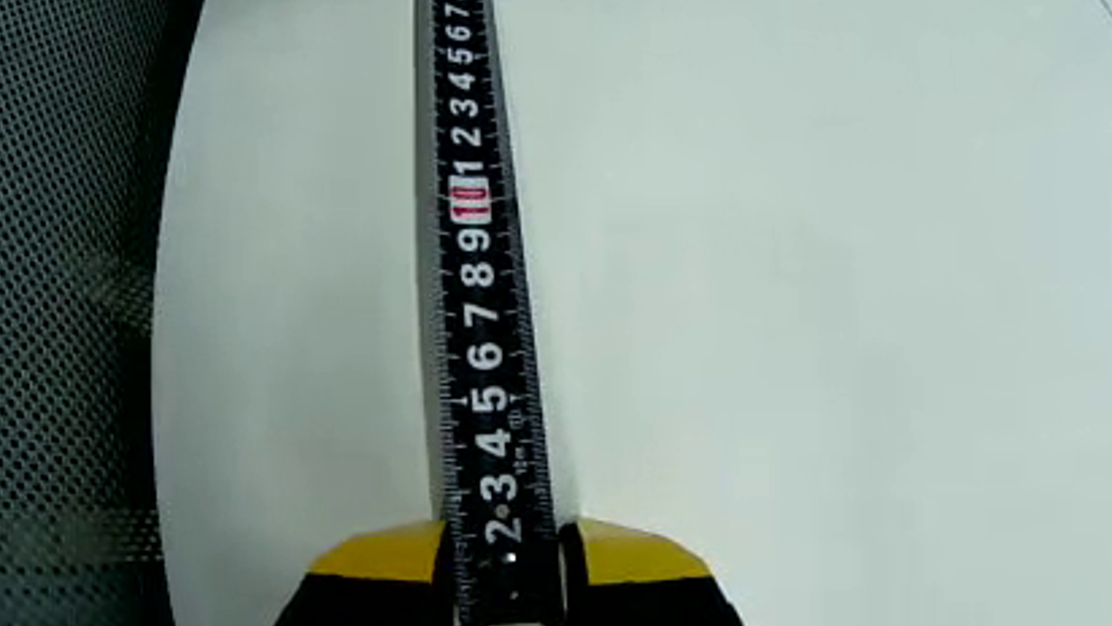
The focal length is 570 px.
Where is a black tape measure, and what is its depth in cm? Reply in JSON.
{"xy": [500, 511], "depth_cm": 11.9}
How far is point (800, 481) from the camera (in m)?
0.13
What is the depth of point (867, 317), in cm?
14.2
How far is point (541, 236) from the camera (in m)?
0.15
